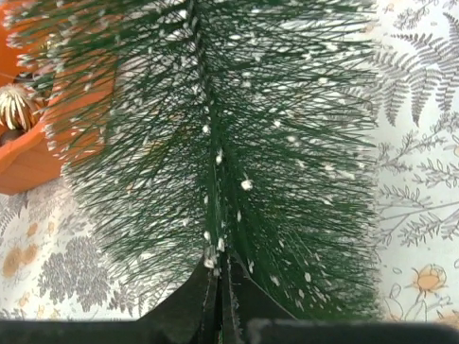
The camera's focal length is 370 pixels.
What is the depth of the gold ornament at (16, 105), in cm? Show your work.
Actual span: about 6.7 cm
Edges: (0, 123), (28, 94)
Span in pixels = sqrt((28 - 0)^2 + (123 - 94)^2) = 40 px
Distance from the camera = focal length * actual span / span in pixels = 370 * 6.7 / 40 = 62.0 cm
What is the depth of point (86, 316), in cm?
41.6
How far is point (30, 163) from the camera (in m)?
0.478
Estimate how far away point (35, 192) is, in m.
0.570
